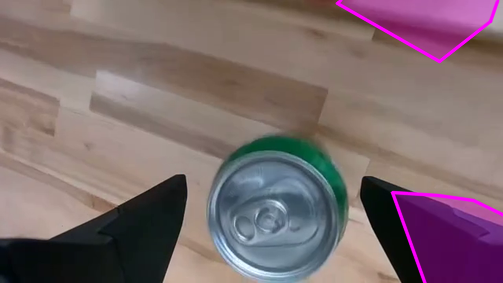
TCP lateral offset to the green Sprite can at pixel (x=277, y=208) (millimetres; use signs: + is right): -2
